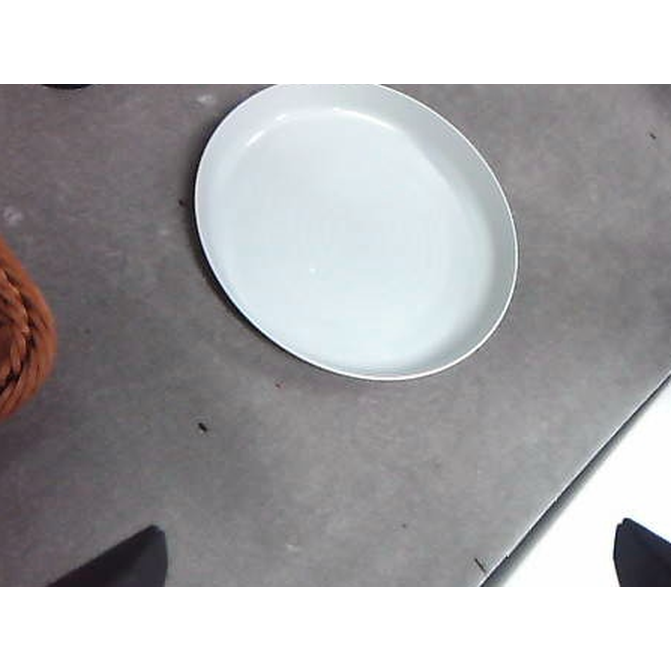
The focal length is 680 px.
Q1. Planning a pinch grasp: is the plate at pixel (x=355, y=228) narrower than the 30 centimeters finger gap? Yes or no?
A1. Yes.

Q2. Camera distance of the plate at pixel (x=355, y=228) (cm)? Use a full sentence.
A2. The estimated depth of the plate at pixel (x=355, y=228) from the camera is 39.4 centimeters.

